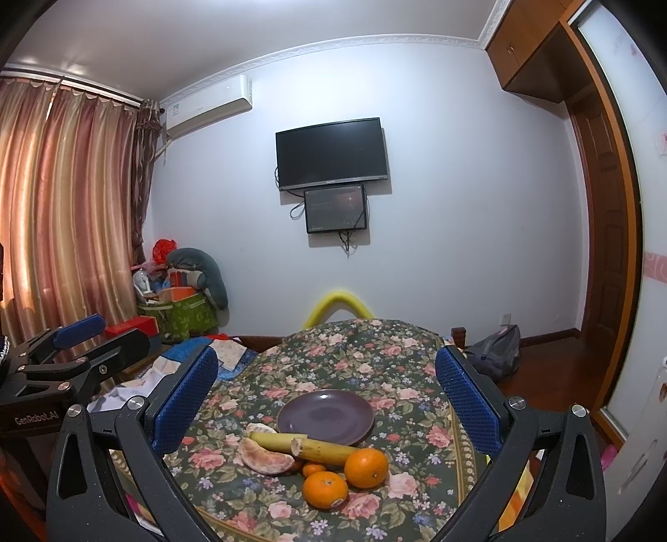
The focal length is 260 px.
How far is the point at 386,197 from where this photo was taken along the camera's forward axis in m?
1.603

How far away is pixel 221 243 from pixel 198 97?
131.5 cm

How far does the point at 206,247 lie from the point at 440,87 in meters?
2.192

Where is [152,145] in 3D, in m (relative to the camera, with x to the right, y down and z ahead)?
(-1.619, -1.223, 1.779)

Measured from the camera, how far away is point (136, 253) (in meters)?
1.787

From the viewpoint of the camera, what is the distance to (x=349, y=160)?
154.5 centimetres

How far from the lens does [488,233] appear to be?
1501mm

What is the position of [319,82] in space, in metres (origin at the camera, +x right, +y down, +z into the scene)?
(-0.042, -1.451, 1.536)

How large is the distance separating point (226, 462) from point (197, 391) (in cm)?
38.7

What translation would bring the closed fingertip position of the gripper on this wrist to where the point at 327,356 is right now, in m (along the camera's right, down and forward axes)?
(0.006, 0.205, 0.627)

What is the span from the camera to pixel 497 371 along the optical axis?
1220 millimetres

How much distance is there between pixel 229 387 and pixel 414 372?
502 millimetres

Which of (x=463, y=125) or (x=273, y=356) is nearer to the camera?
(x=273, y=356)

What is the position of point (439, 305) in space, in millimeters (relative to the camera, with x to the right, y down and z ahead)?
(783, 199, 1653)

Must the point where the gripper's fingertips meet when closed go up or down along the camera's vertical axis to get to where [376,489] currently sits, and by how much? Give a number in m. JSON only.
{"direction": "down", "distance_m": 0.279}

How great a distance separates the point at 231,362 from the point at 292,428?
2.521 ft

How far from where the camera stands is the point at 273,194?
5.724 ft

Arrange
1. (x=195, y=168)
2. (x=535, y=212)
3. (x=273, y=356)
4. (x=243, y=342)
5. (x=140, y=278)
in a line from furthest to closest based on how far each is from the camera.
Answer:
(x=195, y=168) → (x=140, y=278) → (x=535, y=212) → (x=243, y=342) → (x=273, y=356)

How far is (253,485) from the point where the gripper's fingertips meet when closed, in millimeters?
342

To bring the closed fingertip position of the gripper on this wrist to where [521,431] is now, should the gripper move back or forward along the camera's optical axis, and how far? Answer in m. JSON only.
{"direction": "back", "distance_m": 0.081}

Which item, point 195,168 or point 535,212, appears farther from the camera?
point 195,168

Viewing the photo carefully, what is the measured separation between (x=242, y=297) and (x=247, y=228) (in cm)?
52.7

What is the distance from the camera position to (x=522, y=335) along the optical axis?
5.140ft

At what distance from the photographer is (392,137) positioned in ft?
4.996

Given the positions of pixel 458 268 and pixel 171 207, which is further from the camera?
pixel 171 207

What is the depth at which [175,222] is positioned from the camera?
6.351ft

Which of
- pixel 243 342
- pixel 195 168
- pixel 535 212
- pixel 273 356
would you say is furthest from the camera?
pixel 195 168
